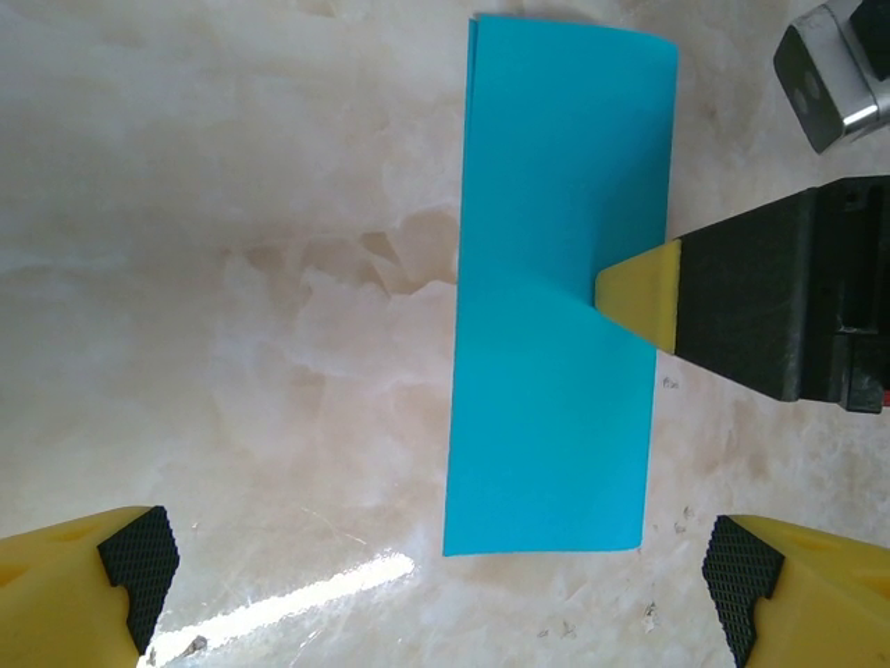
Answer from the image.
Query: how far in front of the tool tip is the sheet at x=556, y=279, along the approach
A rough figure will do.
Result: 13 cm
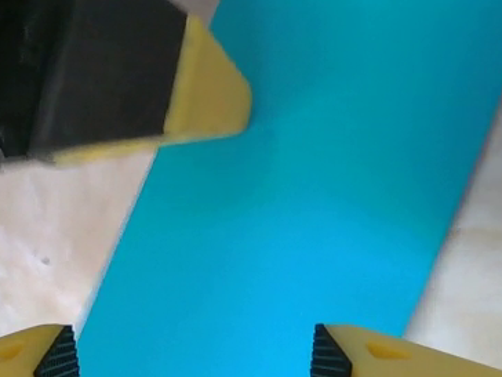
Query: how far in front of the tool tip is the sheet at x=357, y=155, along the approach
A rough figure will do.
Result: 9 cm
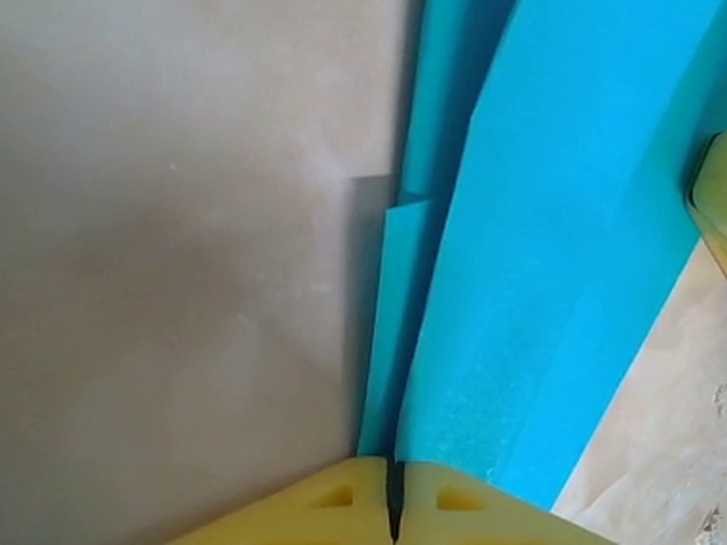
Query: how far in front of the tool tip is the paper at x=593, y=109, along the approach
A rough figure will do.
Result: 2 cm
